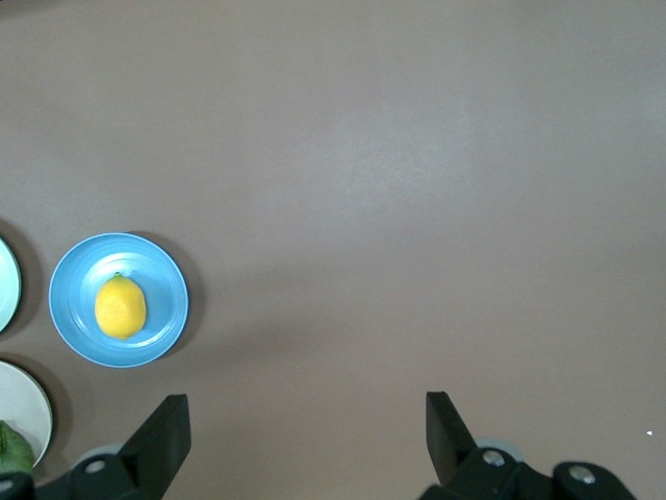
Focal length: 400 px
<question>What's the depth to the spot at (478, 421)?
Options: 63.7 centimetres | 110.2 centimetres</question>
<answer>63.7 centimetres</answer>
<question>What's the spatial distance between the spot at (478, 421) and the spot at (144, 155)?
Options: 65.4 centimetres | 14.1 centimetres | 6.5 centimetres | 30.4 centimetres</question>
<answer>65.4 centimetres</answer>
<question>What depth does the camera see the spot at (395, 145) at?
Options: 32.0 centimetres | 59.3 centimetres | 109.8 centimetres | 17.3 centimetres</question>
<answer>59.3 centimetres</answer>
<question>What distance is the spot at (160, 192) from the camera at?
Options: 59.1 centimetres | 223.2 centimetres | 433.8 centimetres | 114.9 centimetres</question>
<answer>59.1 centimetres</answer>
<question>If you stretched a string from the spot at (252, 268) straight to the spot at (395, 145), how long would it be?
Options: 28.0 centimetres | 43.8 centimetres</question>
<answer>28.0 centimetres</answer>
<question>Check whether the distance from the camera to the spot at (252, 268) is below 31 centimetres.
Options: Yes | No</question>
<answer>No</answer>
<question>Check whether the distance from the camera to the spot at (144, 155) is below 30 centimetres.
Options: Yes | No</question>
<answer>No</answer>
